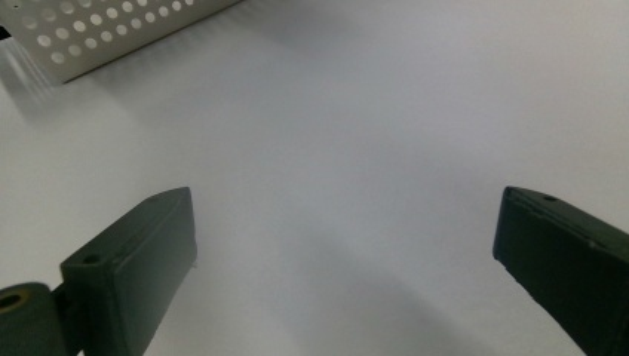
Tell me the distance between the camera and the basket at (95, 37). Answer in a sentence.
Answer: It's roughly 29.2 centimetres from the lens.
i need the depth for the point at (628, 236)
Tell me briefly.
Answer: Depth: 6.6 centimetres.
Is the camera closer to the point at (422, 306) than to the point at (515, 177)? True or false?
Answer: True.
